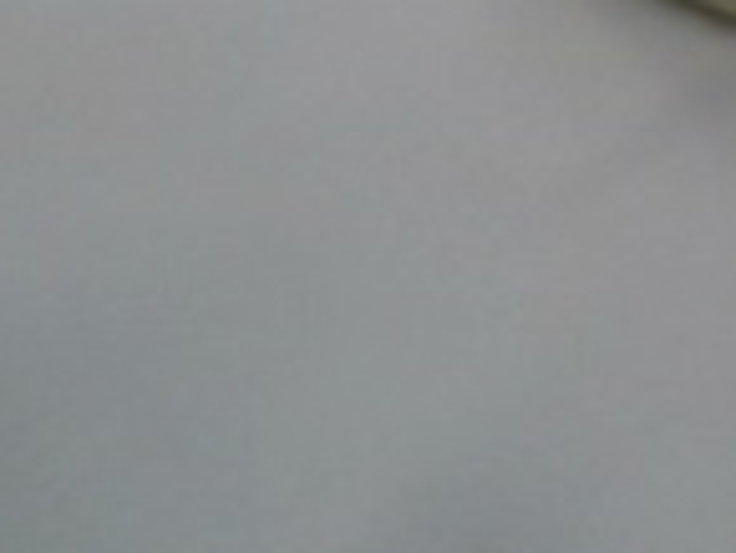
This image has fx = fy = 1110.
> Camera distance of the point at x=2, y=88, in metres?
approximately 0.222 metres
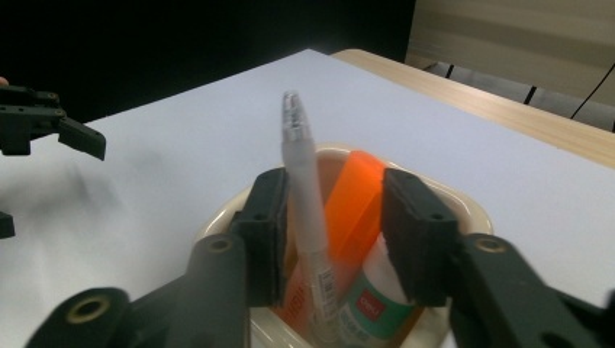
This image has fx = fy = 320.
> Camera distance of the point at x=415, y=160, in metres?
approximately 0.294 metres
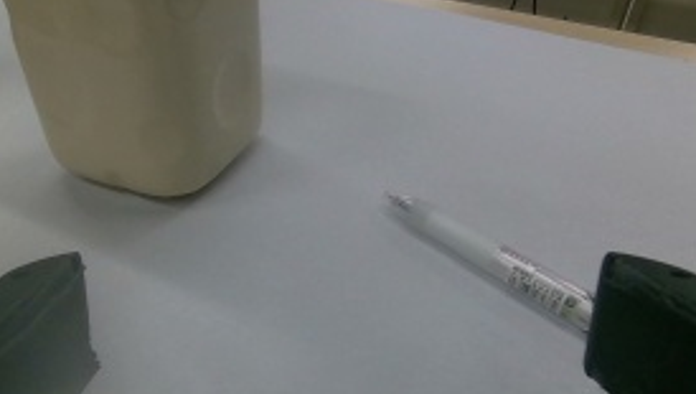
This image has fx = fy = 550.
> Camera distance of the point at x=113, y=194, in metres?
approximately 0.232 metres
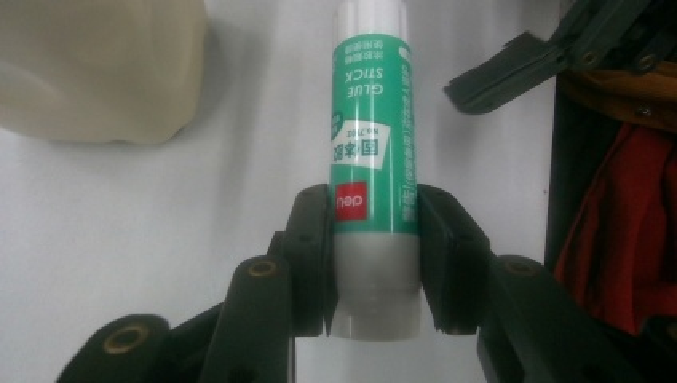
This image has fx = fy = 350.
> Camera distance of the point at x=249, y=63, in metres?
approximately 0.173 metres
